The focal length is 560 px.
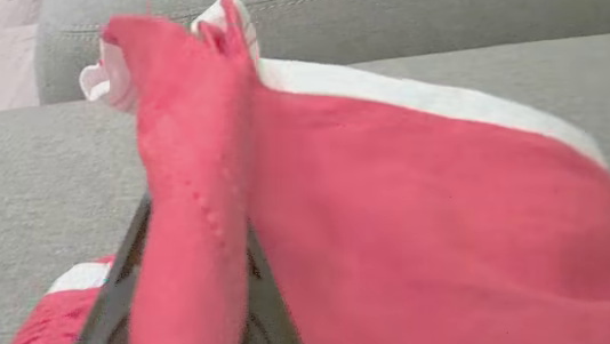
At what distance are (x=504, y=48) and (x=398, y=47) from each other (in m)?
0.126

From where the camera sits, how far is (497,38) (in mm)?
424

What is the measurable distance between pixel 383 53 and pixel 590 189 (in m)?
0.276

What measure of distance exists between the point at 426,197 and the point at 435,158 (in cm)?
1.5

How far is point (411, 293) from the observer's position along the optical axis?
0.435 feet

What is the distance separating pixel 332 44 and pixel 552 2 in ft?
0.484

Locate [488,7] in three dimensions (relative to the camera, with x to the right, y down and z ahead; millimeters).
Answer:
(123, -113, 416)

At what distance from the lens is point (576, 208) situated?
15.5 centimetres

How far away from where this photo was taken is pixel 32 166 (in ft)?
0.786

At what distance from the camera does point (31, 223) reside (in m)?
0.211

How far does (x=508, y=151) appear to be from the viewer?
16.7 centimetres

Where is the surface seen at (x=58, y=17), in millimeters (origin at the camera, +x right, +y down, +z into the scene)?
(-197, -125, 423)

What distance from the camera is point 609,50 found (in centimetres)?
27.9

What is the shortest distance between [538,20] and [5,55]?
955 millimetres

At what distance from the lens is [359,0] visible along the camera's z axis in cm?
41.0

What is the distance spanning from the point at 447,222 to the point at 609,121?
0.117 m

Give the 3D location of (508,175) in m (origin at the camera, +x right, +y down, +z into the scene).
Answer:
(0.052, 0.001, 0.162)

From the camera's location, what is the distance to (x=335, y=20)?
41.2cm
